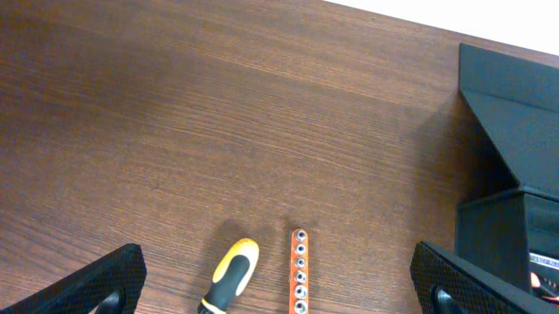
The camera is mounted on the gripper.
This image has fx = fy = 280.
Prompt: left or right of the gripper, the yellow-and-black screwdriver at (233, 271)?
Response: The answer is left.

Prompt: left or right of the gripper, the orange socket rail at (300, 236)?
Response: The answer is right.

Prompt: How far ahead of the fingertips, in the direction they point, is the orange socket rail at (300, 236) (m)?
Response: Still 0.141 m.

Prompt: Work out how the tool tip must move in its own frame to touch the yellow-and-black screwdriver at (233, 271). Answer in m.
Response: Go 0.041 m to the left, 0.126 m down and 0.107 m forward.

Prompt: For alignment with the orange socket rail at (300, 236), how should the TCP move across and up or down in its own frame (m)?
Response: The alignment correction needed for the orange socket rail at (300, 236) in the gripper frame is 0.019 m to the right and 0.116 m down.

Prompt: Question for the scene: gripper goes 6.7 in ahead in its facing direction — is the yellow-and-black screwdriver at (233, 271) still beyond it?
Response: No

